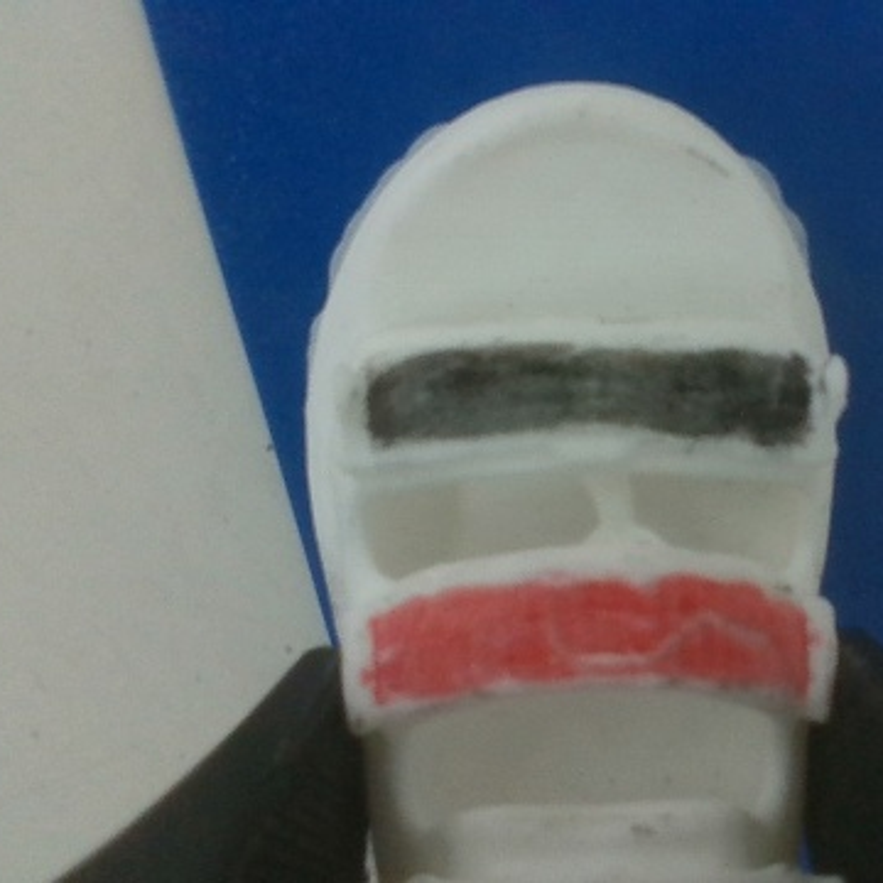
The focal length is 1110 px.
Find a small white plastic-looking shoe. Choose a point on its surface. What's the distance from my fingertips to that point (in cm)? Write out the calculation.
Where the fingertips would meet: at (598, 714), depth ≈ 11.9 cm
Small white plastic-looking shoe: at (577, 388), depth ≈ 9.2 cm
Ahead = object depth − fingertip depth = 9.2 − 11.9 = -2.7 cm
Right of the fingertips ≈ -0.3 cm
Down from the fingertips ≈ -3.3 cm
Total distance = √(ahead² + right² + down²) = √((-2.7)² + (-0.3)² + (-3.3)²) = 4.3 cm
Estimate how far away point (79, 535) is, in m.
0.159
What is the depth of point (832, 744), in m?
0.108
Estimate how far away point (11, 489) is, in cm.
15.6
